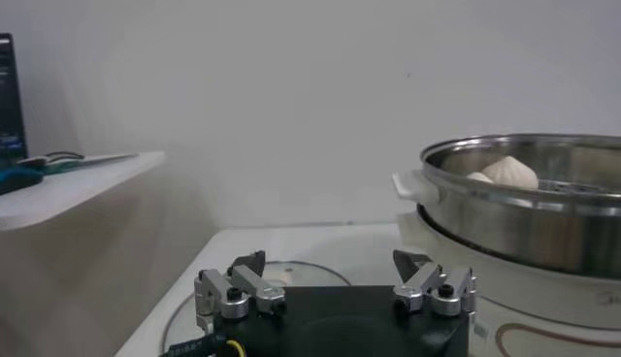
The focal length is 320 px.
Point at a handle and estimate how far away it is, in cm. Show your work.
Position in the image: (414, 187)
Opposite edges: (397, 191), (433, 184)
Size in the image = √((433 − 397)² + (191 − 184)²) = 37 px
True size ≈ 4.1 cm
Depth = focal length × true size / size in the image = 320 × 4.1 / 37 = 35.5 cm
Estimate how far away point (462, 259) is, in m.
0.339
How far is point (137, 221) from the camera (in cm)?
79.0
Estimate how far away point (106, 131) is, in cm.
72.7
